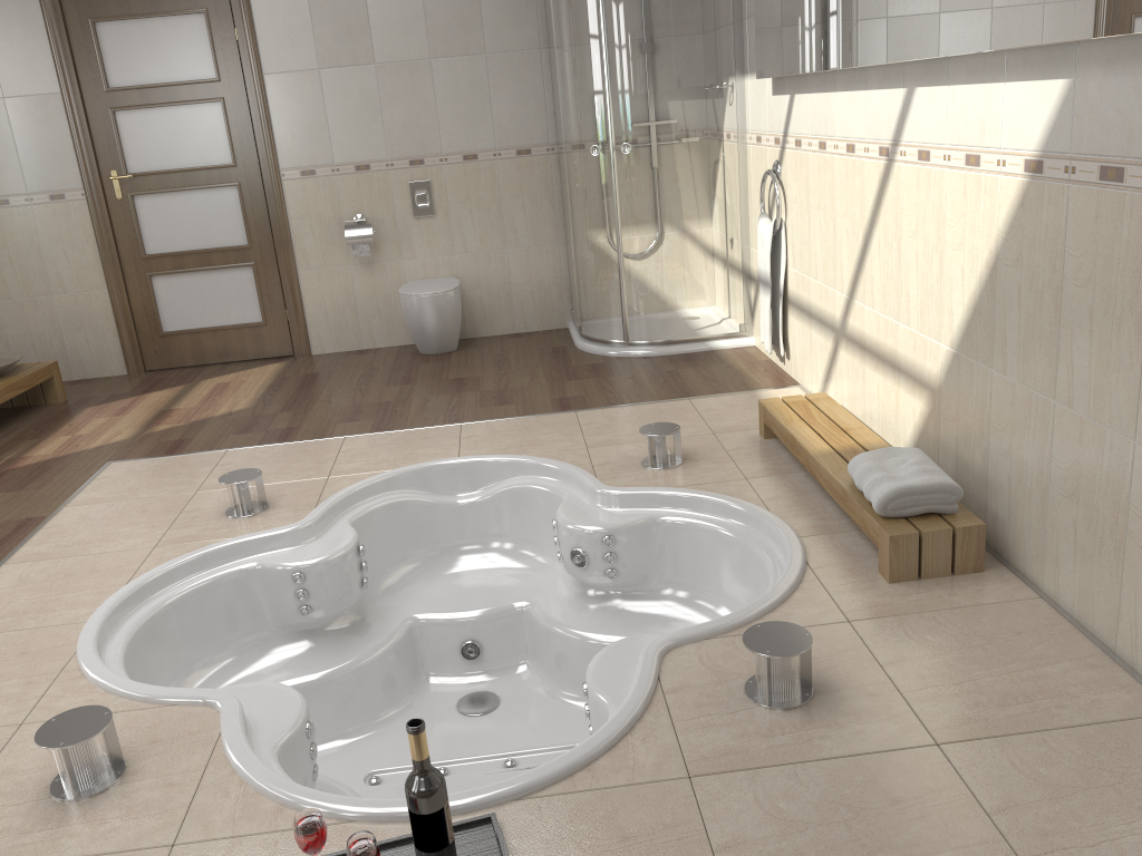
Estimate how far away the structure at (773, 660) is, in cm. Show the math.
Edge pixels: (778, 621), (778, 709)
Actual span ≈ 19.3 cm
Span in pixels = 709 − 621 = 88 px
Focal length ≈ 990 px
Depth = focal length × actual span ÷ span in pixels = 990 × 19.3 ÷ 88 = 217.1 cm
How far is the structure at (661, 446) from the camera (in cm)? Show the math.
Edge pixels: (660, 422), (660, 469)
Actual span ≈ 17.2 cm
Span in pixels = 469 − 422 = 47 px
Depth = focal length × actual span ÷ span in pixels = 990 × 17.2 ÷ 47 = 362.3 cm
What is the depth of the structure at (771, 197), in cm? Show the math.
Edge pixels: (774, 161), (774, 233)
Actual span ≈ 32.4 cm
Span in pixels = 233 − 161 = 72 px
Depth = focal length × actual span ÷ span in pixels = 990 × 32.4 ÷ 72 = 445.5 cm
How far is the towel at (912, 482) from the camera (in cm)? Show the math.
Edge pixels: (847, 465), (963, 494)
Actual span ≈ 33.5 cm
Span in pixels = √((963 − 847)² + (494 − 465)²) = 120 px
Depth = focal length × actual span ÷ span in pixels = 990 × 33.5 ÷ 120 = 276.4 cm
